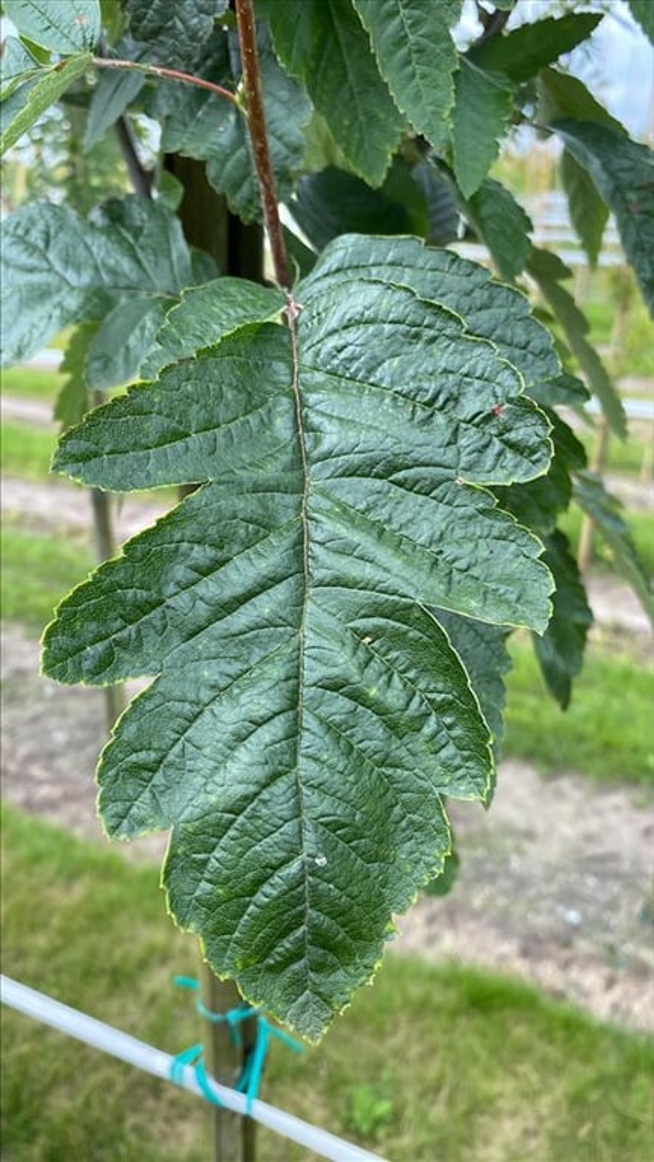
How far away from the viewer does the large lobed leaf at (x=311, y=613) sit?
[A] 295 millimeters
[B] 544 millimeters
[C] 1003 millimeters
[A]
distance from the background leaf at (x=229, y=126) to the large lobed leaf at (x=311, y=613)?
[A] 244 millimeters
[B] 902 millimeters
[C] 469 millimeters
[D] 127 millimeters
[D]
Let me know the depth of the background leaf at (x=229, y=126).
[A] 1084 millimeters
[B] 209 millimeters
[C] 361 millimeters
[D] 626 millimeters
[C]
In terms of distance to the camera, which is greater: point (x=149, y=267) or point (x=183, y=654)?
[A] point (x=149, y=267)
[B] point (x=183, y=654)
[A]
